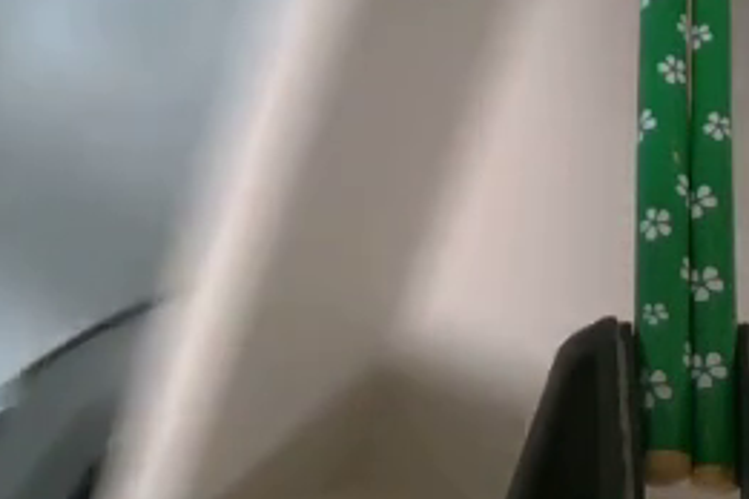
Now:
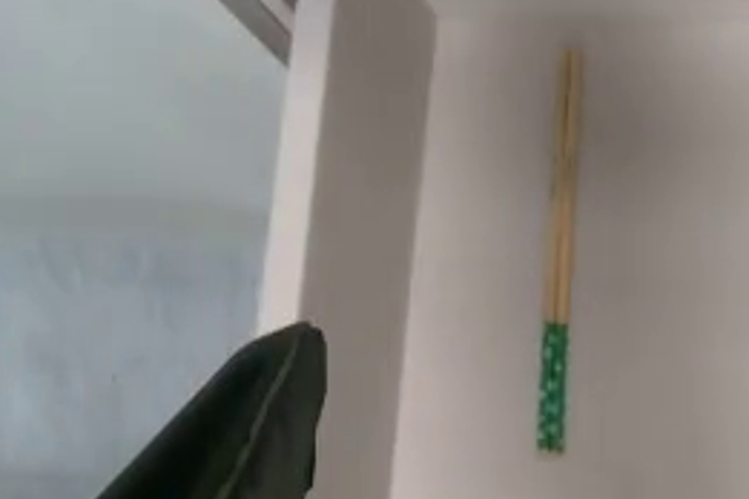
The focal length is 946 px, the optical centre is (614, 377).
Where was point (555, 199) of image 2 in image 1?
out of view
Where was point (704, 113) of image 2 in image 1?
out of view
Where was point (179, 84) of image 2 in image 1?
out of view
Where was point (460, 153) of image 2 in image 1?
out of view
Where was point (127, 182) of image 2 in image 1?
out of view
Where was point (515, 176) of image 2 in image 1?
out of view
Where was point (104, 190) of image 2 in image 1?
out of view
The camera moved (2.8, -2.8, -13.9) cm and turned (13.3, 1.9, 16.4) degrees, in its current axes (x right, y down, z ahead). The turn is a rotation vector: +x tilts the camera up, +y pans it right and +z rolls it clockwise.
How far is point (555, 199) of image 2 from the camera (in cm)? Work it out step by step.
Match in image 1: out of view, so can't triangulate
Depth by eye ≈ 53.6 cm
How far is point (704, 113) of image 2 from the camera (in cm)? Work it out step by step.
Match in image 1: out of view, so can't triangulate
Depth by eye ≈ 52.2 cm
